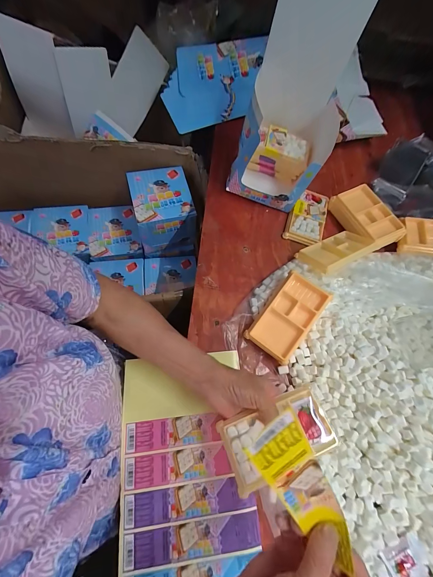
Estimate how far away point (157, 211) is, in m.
0.62
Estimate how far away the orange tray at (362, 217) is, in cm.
51.4
